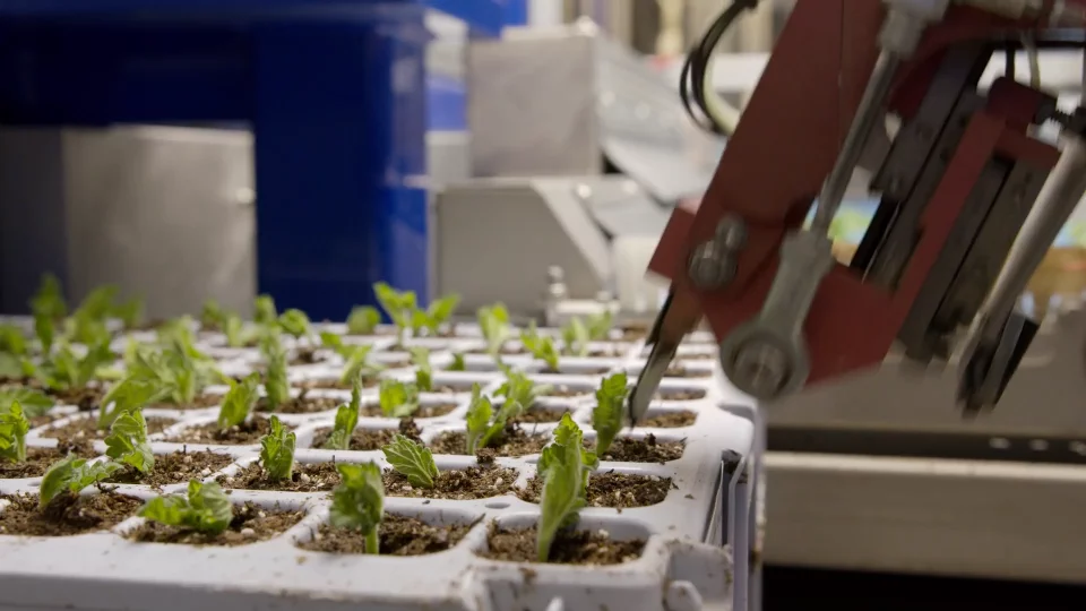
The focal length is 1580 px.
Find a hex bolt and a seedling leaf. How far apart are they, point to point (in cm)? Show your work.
Hex bolt: at (717, 256), depth ≈ 35.1 cm
Seedling leaf: at (192, 509), depth ≈ 31.9 cm
Offset across the image ≈ 12.1 cm
Depth offset = 35.1 − 31.9 = 3.2 cm
Straight-line distance = √(offset across the image² + depth offset²) = √(12.1² + 3.2²) = 12.5 cm
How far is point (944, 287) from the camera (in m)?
0.347
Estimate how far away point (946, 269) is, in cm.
34.6
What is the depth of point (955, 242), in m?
0.344
